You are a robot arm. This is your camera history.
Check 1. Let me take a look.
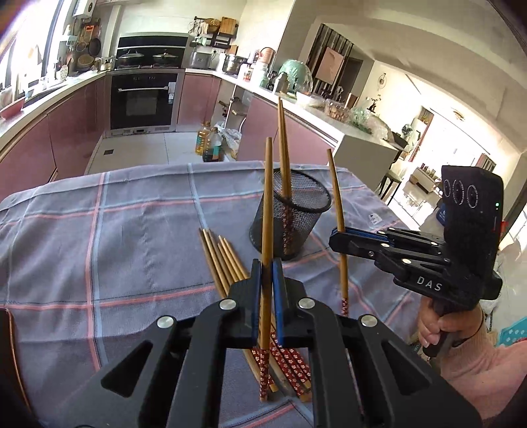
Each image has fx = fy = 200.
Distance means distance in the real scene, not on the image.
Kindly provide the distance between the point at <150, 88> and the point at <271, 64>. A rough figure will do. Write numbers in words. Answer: one hundred twenty-six centimetres
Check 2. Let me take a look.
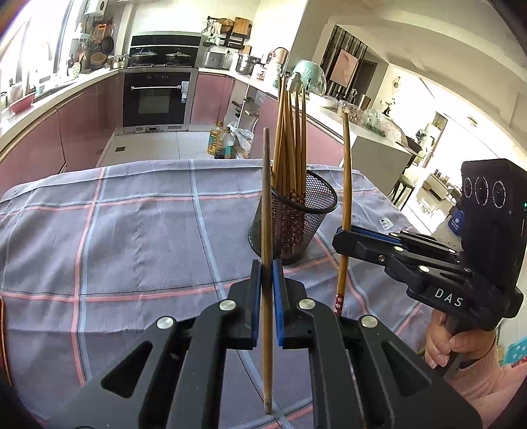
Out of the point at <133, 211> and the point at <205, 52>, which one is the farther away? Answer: the point at <205, 52>
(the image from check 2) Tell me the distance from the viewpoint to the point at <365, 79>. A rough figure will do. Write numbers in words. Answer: three hundred fifteen centimetres
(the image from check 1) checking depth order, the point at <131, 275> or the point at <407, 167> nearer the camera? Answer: the point at <131, 275>
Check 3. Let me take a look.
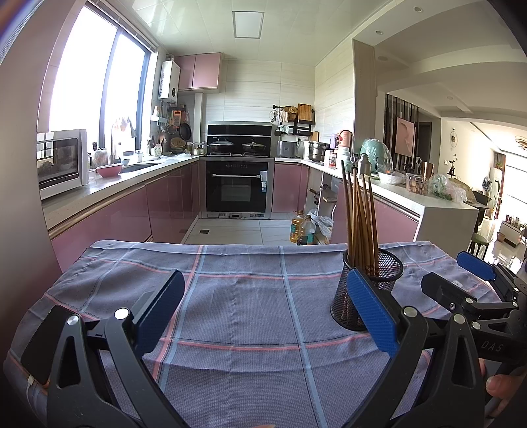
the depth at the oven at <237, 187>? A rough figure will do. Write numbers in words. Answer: two hundred forty-one centimetres
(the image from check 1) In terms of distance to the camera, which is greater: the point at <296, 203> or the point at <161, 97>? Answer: the point at <161, 97>
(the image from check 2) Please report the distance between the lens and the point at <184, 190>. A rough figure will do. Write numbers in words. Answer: thirty centimetres
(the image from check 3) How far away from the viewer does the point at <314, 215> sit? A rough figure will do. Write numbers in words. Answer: one hundred ninety-five centimetres
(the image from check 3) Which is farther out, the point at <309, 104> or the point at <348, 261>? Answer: the point at <309, 104>
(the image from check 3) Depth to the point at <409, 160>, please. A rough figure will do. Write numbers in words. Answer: three hundred five centimetres
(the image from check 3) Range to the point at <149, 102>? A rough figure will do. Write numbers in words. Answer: one hundred seventy-six centimetres
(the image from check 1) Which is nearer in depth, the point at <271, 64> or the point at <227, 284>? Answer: the point at <227, 284>
